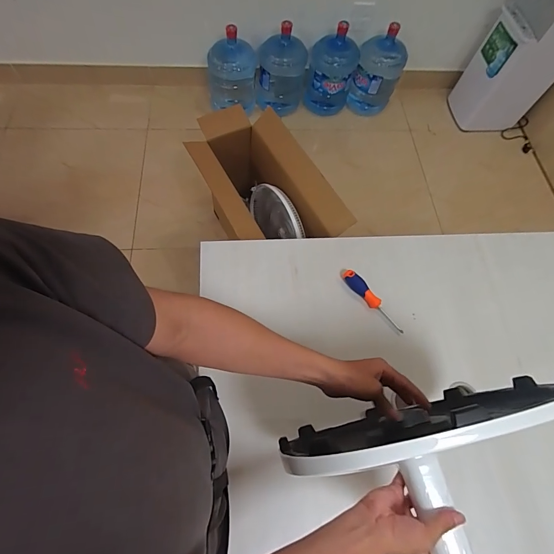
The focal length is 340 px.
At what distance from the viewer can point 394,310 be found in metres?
0.817

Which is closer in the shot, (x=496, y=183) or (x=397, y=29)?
(x=397, y=29)

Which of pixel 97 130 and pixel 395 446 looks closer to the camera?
pixel 395 446

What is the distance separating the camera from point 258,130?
127.8 cm

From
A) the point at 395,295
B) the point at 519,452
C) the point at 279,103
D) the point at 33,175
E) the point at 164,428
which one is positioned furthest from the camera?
the point at 279,103

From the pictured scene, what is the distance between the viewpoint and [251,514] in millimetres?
662

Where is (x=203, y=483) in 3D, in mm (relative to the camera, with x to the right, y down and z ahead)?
(-89, 244, 413)

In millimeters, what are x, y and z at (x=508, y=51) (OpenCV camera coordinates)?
(1098, -1079, 1628)

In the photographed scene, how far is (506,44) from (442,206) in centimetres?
80.3

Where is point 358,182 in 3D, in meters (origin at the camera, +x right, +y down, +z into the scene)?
(0.471, -0.563, 2.007)

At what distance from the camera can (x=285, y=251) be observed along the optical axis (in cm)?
82.5

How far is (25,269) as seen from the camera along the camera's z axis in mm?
235

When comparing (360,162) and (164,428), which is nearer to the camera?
(164,428)

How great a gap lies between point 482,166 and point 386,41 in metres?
0.915

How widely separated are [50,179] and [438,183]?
2.184 meters

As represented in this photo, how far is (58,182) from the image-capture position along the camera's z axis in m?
1.675

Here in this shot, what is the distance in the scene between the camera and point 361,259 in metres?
0.852

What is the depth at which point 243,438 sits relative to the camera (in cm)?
67.1

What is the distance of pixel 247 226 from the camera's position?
1183 mm

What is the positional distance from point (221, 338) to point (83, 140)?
179.6cm

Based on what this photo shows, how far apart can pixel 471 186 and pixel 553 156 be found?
1.289 feet

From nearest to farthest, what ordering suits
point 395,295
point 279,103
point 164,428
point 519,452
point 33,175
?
point 164,428 → point 395,295 → point 519,452 → point 33,175 → point 279,103

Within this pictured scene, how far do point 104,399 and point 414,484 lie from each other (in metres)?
0.462
